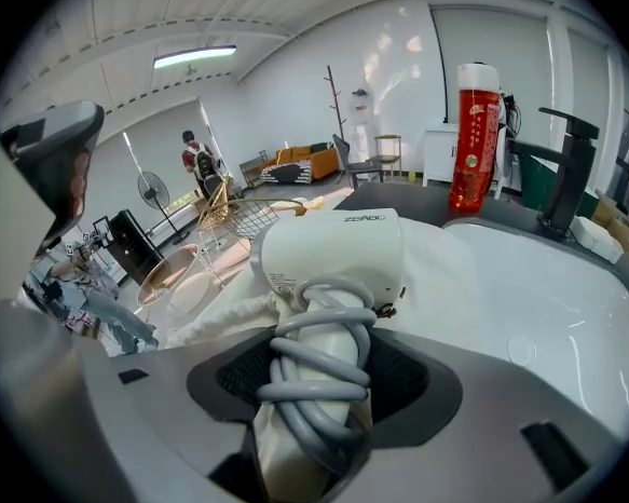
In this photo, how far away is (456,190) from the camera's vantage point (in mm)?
199

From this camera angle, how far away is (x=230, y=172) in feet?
11.813

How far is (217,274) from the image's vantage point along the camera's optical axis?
1530 mm

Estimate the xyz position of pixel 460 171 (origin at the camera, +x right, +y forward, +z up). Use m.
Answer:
(0.218, 0.178, 0.122)

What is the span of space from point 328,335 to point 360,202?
0.890 feet

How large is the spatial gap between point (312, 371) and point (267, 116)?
442.4cm

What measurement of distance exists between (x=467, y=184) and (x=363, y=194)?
0.632 ft

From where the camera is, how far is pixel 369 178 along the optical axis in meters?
2.203

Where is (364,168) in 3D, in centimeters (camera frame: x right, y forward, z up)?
(52.5, 158.5, 88.6)

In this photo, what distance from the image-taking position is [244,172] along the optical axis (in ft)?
12.218

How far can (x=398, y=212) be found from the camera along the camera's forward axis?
248mm

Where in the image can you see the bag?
[189,326]

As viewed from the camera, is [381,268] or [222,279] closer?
[381,268]

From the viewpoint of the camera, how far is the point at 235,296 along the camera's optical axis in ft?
0.527

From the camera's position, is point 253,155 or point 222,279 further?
point 253,155

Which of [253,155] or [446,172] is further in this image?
[253,155]

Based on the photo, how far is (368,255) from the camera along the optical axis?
9.6cm

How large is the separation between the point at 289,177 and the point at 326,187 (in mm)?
878
